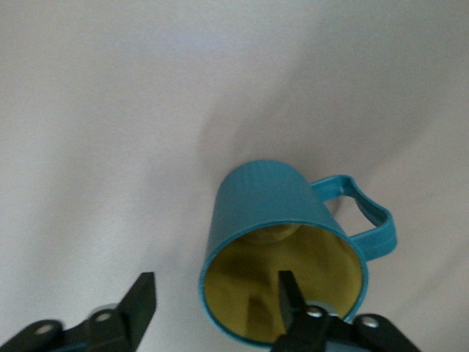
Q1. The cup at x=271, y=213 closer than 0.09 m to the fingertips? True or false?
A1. true

